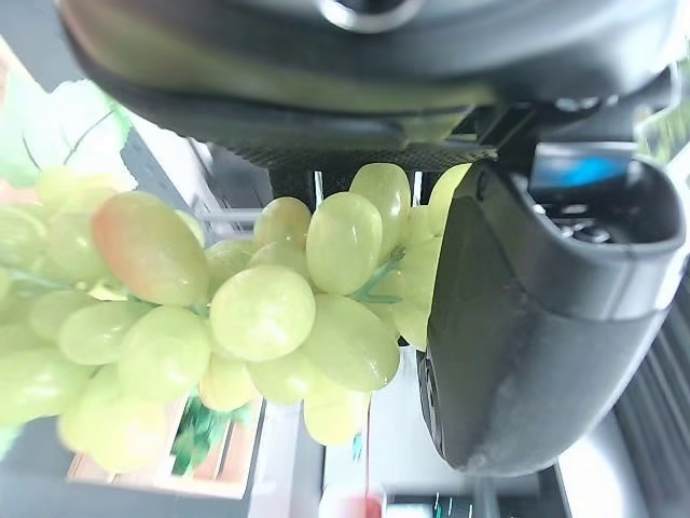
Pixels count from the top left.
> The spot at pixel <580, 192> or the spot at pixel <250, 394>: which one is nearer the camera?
The spot at pixel <580, 192>.
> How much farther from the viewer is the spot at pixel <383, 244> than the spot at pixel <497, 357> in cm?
Approximately 3.1 cm.
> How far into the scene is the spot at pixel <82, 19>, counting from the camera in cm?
Approximately 4.2 cm.
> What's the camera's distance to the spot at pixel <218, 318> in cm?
Approximately 7.2 cm.
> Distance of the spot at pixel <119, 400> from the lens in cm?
Approximately 8.5 cm.
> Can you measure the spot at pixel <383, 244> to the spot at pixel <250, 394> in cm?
Approximately 6.6 cm.
